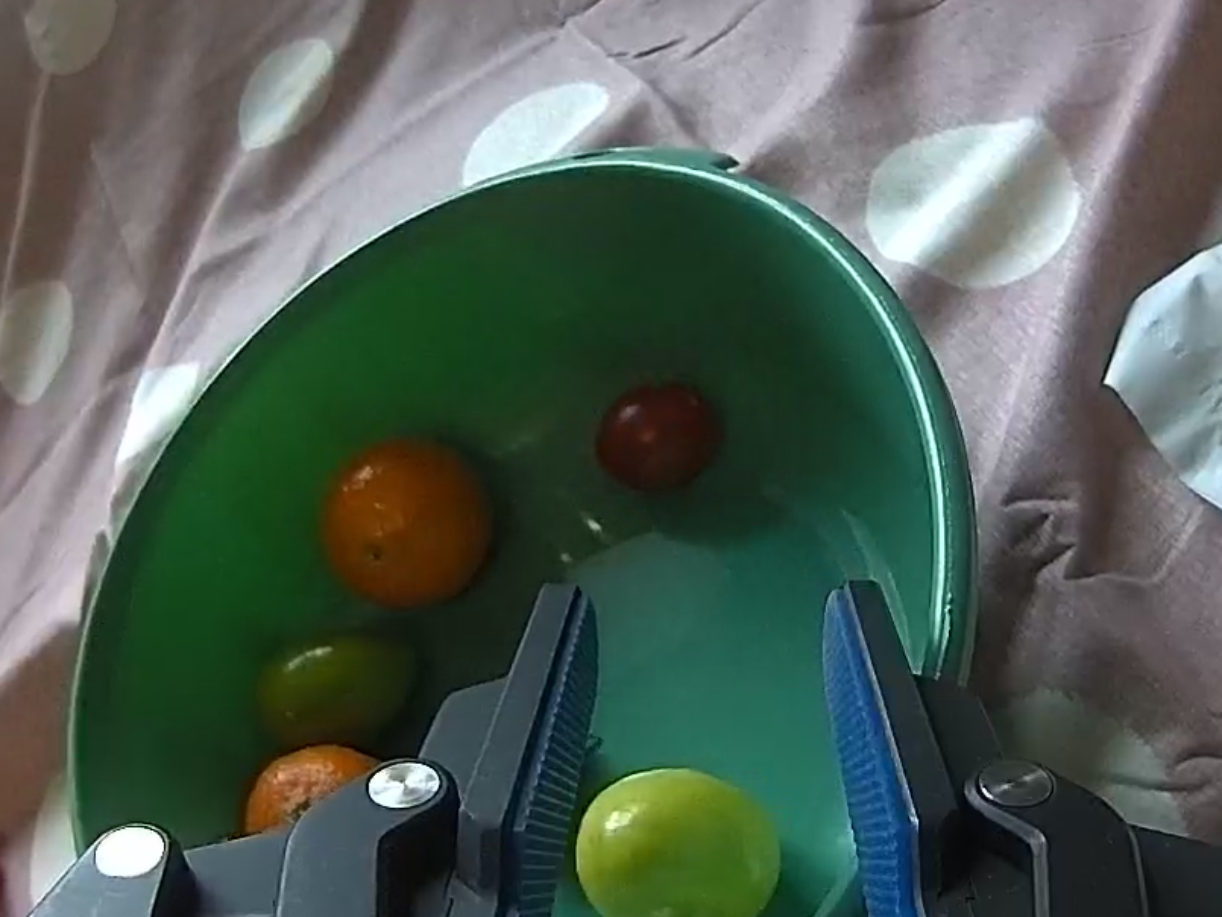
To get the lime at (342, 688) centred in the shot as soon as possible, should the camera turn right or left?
Left.

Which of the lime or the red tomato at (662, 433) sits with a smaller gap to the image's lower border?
The lime.

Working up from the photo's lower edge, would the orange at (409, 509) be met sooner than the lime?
No.

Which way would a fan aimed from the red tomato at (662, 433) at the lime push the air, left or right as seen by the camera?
Left.

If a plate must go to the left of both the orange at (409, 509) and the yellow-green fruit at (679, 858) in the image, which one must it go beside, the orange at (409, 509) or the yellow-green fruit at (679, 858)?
The orange.

